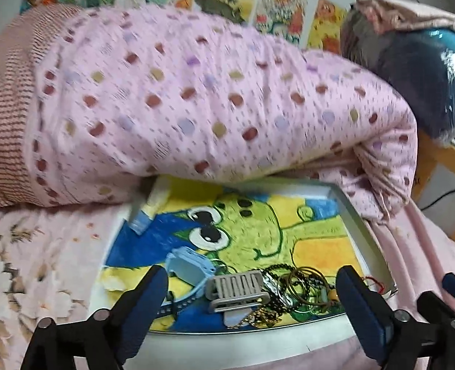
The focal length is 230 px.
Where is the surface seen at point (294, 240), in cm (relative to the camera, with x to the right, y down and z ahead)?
(9.9, 8.2, 31.6)

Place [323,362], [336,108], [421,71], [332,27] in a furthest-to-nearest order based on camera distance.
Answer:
[332,27] > [421,71] > [336,108] > [323,362]

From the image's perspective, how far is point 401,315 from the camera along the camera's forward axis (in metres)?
0.053

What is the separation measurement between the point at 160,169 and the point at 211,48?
0.621 ft

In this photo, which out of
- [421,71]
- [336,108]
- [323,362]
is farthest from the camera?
[421,71]

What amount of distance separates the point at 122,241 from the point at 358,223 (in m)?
0.352

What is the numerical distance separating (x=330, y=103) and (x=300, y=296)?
10.00 inches

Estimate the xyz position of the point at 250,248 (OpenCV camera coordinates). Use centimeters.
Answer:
(3.1, 8.6, 29.8)

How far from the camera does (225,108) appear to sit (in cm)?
26.8

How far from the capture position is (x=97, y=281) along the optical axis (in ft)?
0.728

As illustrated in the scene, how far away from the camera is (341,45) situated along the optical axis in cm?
62.8

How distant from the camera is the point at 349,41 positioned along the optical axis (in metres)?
0.559

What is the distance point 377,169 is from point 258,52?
296 millimetres

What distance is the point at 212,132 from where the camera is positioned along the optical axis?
266 mm

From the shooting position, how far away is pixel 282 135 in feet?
0.897

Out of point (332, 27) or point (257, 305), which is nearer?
point (257, 305)

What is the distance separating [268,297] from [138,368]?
0.497 feet

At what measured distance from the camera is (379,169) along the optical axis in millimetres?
349

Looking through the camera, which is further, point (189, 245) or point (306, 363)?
point (189, 245)

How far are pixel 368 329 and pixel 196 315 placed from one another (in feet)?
0.618

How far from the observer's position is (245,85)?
10.92 inches

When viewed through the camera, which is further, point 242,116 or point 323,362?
point 242,116

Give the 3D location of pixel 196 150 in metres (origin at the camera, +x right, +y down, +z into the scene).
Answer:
(-0.037, -0.041, 0.265)
